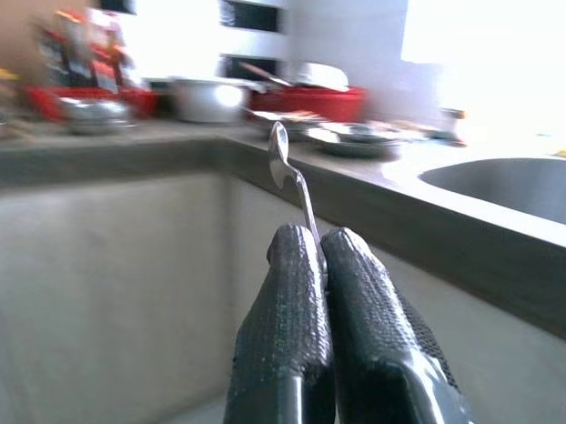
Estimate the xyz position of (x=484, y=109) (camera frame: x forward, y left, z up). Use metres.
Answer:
(0.913, -0.499, 0.253)

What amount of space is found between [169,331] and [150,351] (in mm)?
61

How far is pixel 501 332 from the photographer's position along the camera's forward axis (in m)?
0.374

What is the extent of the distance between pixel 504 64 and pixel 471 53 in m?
0.093

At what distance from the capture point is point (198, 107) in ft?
2.888

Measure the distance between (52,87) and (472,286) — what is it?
42.29 inches

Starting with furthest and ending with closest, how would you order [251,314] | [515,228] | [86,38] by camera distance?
1. [86,38]
2. [515,228]
3. [251,314]

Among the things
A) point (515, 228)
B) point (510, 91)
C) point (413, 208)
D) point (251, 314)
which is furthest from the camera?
point (510, 91)

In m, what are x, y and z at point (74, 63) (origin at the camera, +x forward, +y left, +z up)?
(0.983, 0.555, 0.396)

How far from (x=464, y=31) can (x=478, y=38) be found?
0.150 ft

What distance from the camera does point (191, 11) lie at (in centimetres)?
108.8

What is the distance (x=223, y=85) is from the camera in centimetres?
88.0

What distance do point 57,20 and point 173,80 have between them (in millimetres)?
358

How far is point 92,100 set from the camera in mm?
743

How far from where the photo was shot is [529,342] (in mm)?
351

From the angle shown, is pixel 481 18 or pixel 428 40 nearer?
pixel 481 18

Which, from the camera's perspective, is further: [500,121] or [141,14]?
[141,14]

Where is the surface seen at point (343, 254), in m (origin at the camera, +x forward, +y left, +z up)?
(0.081, -0.013, -0.009)

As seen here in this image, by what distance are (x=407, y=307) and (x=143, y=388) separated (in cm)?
95.1

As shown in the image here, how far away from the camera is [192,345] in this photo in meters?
0.876

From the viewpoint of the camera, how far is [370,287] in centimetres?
6.9

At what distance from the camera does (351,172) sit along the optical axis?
0.539 meters

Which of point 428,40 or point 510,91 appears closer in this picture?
point 510,91
